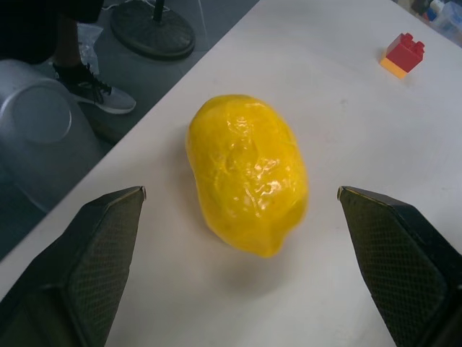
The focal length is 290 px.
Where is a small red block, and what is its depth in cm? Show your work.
Location: (403, 53)
Endpoints: (393, 42), (420, 61)
Size in the image = sqrt((420 - 393)^2 + (61 - 42)^2) = 33 px
Physical size ≈ 3.6 cm
Distance = focal length * physical size / size in the image = 290 * 3.6 / 33 = 31.6 cm
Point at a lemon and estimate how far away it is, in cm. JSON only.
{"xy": [247, 174], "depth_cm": 11.3}
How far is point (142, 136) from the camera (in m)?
0.165
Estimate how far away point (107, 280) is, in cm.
6.9
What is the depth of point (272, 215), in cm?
11.2
